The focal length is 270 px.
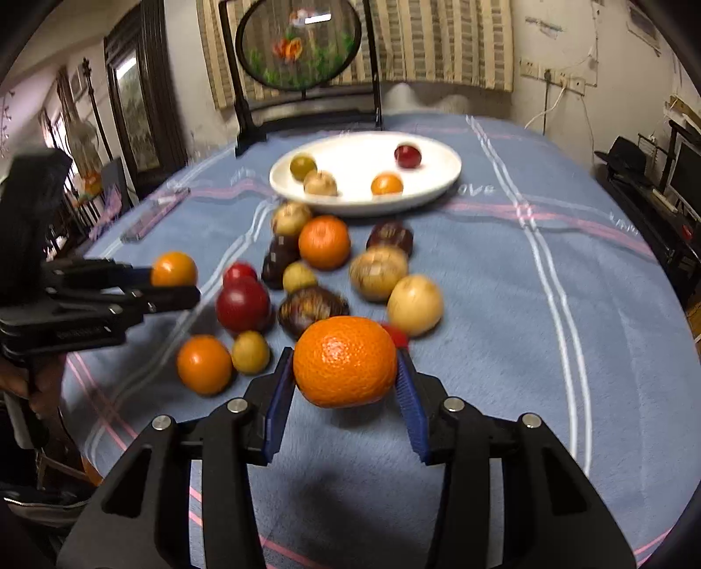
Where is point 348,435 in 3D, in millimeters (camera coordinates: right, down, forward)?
(1, 82, 131)

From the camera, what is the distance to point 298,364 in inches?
4.13

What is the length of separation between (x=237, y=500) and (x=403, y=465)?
0.102 meters

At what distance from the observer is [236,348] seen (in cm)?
15.9

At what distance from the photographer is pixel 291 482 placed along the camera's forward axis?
11.2 cm

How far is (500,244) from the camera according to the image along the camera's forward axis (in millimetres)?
222

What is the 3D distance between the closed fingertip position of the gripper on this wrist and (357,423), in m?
0.041

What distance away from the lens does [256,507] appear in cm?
9.9

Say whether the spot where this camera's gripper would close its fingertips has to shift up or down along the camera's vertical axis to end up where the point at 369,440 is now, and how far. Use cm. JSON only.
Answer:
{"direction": "down", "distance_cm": 4.7}

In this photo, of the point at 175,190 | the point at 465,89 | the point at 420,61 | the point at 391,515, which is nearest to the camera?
the point at 391,515

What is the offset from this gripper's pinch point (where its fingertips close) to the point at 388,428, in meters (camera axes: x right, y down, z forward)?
(0.021, 0.041, 0.002)

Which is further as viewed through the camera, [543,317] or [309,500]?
[543,317]

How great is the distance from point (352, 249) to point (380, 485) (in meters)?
0.193

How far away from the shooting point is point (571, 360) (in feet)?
0.429

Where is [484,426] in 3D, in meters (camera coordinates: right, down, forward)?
(0.040, 0.041, 0.063)

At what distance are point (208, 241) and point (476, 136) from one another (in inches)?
20.41

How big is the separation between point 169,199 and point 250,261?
1.072 feet

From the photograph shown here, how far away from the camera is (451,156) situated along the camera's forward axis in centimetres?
31.8

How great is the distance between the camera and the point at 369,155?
400 mm

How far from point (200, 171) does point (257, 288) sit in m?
0.497

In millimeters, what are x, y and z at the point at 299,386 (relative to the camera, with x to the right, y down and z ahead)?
(-19, 42, 105)

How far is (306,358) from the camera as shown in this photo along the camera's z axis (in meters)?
0.103

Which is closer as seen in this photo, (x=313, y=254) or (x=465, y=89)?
(x=313, y=254)

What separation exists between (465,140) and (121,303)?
1.807 ft

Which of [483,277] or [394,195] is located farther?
[394,195]

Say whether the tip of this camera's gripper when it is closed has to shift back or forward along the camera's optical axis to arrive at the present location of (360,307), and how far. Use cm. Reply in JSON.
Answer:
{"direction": "forward", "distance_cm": 6.7}

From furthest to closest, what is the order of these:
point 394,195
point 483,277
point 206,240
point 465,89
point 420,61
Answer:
point 465,89 → point 420,61 → point 206,240 → point 394,195 → point 483,277
